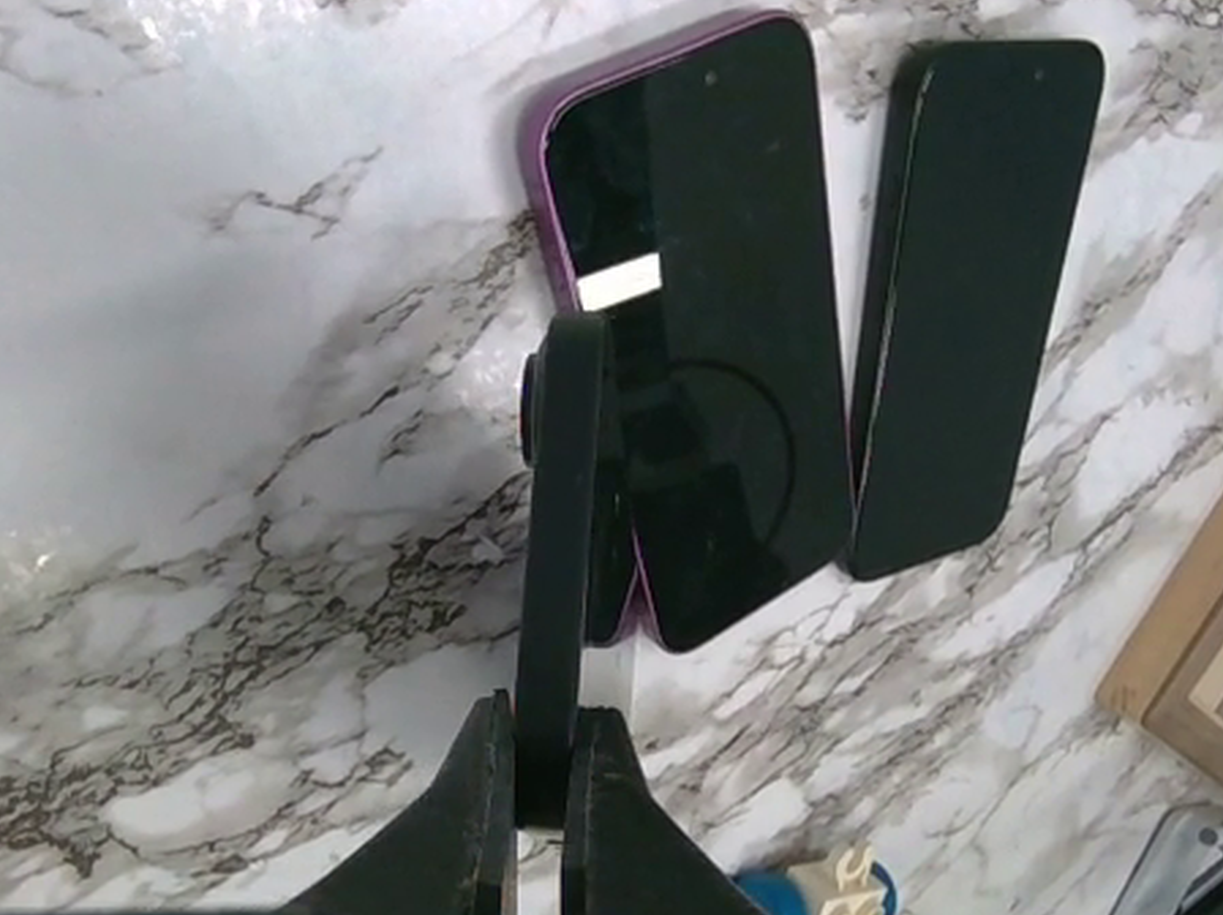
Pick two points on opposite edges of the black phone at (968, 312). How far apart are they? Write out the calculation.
True size ≈ 14.4 cm
Endpoints: (938, 555), (1002, 42)
Apparent size = √((1002 − 938)² + (555 − 42)²) = 517 px
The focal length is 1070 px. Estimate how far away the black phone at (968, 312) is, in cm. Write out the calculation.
Distance from the camera = focal length × true size / apparent size = 1070 × 14.4 / 517 = 29.8 cm
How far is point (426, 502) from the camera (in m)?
0.234
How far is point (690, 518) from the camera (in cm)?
26.8
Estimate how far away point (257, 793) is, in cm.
24.2
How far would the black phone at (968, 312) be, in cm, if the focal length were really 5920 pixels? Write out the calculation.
Distance from the camera = focal length × true size / apparent size = 5920 × 14.4 / 517 = 164.9 cm
